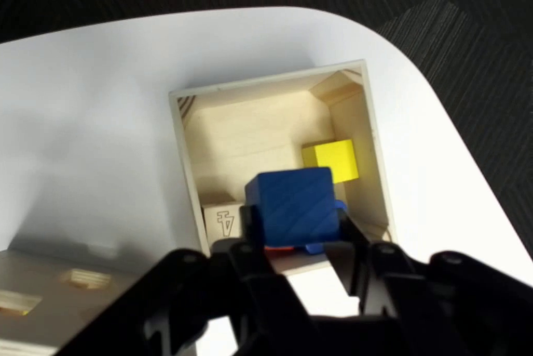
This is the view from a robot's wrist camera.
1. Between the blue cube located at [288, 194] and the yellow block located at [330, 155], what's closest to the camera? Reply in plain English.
Pretty sure it's the blue cube.
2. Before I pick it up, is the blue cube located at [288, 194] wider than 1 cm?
Yep
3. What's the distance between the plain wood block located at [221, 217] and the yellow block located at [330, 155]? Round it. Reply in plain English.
Roughly 9 cm in a straight line.
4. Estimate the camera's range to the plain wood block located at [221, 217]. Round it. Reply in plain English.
Looks like 27 cm.
